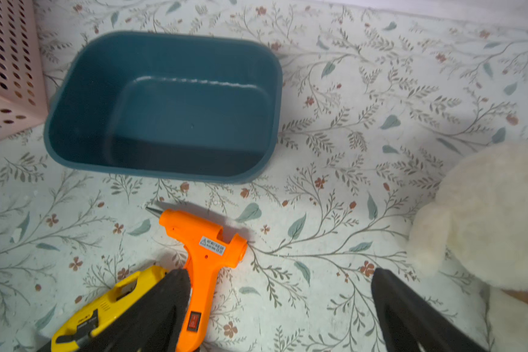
If you use the orange glue gun at (213, 254) as a reference, is the white plush dog at (499, 213) on the left or the right in the photo?
a. right b. left
a
Does forward motion of 5 cm put the gripper's fingertips on the near side of the point level with the orange glue gun at (213, 254)?
a. Yes b. No
a
